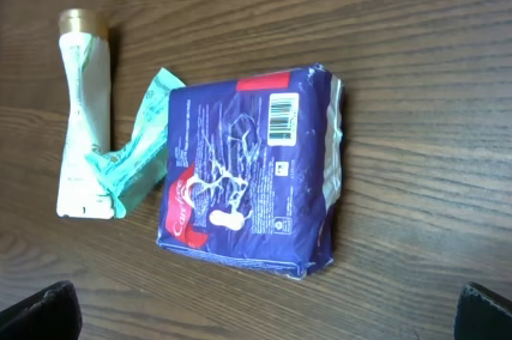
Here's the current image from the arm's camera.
Applying a synthetic depth-of-field filter focused right near the lens, which would lose more detail, the purple pack or the white tube?
A) the purple pack
B) the white tube
Answer: B
If a hook dragged the white tube horizontally until it lined up with the picture's centre, would it move left or right?
A) right
B) left
Answer: A
When the purple pack is pulled away from the white tube, which side of the purple pack goes first, left or right?
A) right
B) left
Answer: A
Scanning upward from the bottom edge of the image, which of the white tube or the purple pack do you hit last?
A) the purple pack
B) the white tube
Answer: B
Suppose the white tube were placed in the purple pack's spot. Would it appear larger in the camera image than it does now?
A) yes
B) no
Answer: A
